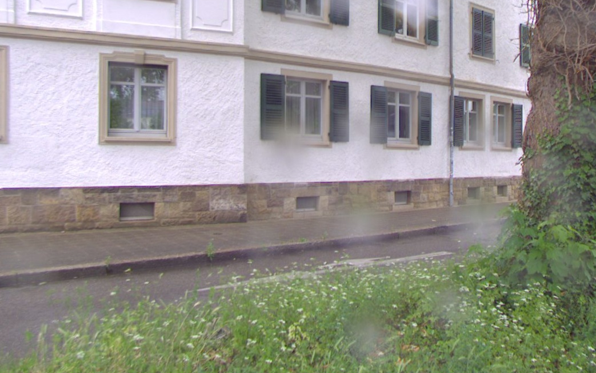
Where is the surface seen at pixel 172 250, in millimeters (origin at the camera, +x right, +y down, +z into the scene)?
(-1996, 987, 9420)

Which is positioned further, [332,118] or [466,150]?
[466,150]

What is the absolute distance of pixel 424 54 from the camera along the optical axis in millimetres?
16438

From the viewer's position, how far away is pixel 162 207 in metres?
12.4

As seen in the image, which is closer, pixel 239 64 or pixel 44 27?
pixel 44 27

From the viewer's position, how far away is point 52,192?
38.2 ft

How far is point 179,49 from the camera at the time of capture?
40.6ft

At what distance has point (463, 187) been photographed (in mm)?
17728

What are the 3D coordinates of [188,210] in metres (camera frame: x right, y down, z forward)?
(-2.32, 0.50, 12.55)

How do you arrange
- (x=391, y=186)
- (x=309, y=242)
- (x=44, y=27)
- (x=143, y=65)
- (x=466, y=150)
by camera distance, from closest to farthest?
(x=309, y=242) → (x=44, y=27) → (x=143, y=65) → (x=391, y=186) → (x=466, y=150)

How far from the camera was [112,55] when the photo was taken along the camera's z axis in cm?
1197

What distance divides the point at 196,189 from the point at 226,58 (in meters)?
2.86

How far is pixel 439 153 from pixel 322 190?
475cm

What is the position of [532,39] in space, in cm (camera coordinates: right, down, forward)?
(211, -126, 485)

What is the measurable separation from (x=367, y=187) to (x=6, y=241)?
8447 mm

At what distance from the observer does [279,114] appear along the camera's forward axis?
13.6 metres

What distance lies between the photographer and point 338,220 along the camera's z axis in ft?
43.9

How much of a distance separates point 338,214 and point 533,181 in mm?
9716

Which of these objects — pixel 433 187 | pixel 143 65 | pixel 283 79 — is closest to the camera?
pixel 143 65

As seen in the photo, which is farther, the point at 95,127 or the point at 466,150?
the point at 466,150

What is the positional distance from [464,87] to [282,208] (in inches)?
306

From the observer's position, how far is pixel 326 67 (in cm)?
1432

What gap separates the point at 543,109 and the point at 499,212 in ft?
3.58
